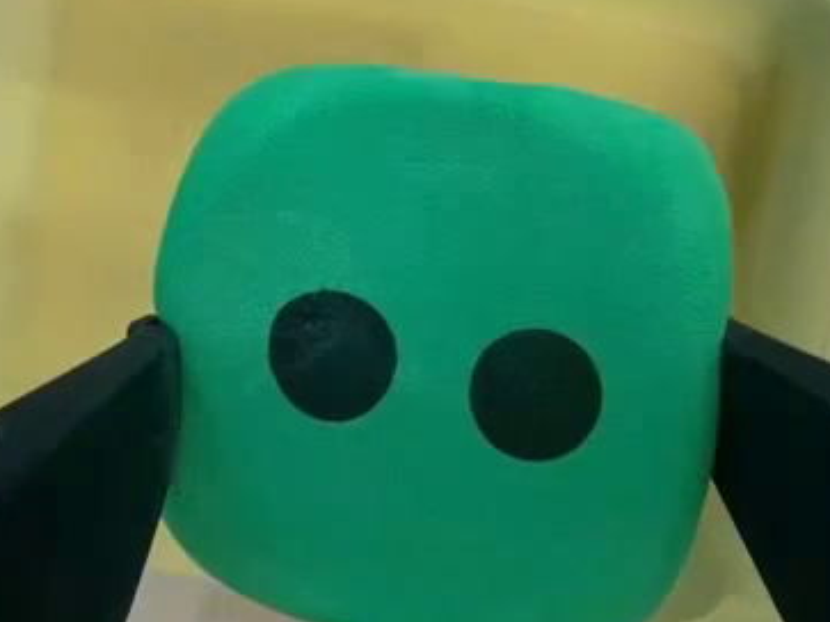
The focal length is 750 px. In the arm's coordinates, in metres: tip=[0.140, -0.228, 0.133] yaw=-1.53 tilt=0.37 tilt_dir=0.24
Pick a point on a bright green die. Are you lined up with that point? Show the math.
Bright green die: at (442, 357)
Where the gripper would land: (455, 363)
Error right in the picture ≈ -0.002 m
Error up in the picture ≈ 0.002 m
Picture right, in the arm's axes = (cos(yaw), sin(yaw)) = (cos(-1.53), sin(-1.53)) = (0.041, -0.999)
Picture up, in the arm's axes = (-sin(yaw), cos(yaw)) = (0.999, 0.041)
Move = error right * picture right + error up * picture up = -0.002 * (0.041, -0.999) + 0.002 * (0.999, 0.041) = (0.002, 0.002) m
Target = tip + move = (0.140, -0.228) + (0.002, 0.002) = (0.142, -0.226) m
Distance to move = sqrt(0.002^2 + 0.002^2) = 0.003 m
Lined up (within 0.02 m)? 0.003 < 0.02, so yes
